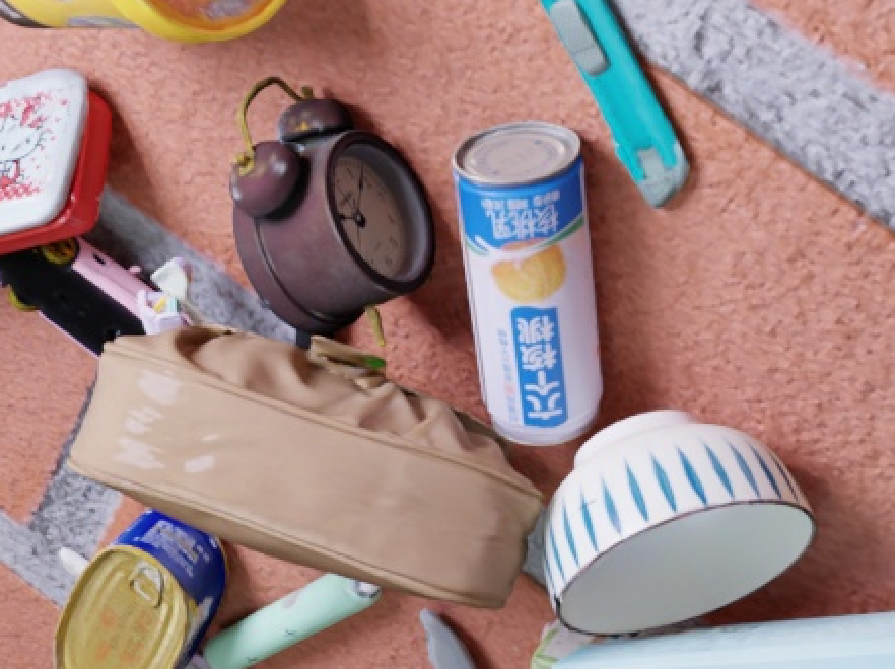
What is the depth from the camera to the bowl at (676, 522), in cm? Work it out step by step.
Opposite edges: (539, 528), (815, 528)
True size across the view ≈ 12.0 cm
Size in pixels = 815 - 539 = 276 px
Focal length ≈ 1860 px
Depth = focal length · true size / size in pixels = 1860 · 12.0 / 276 = 80.9 cm
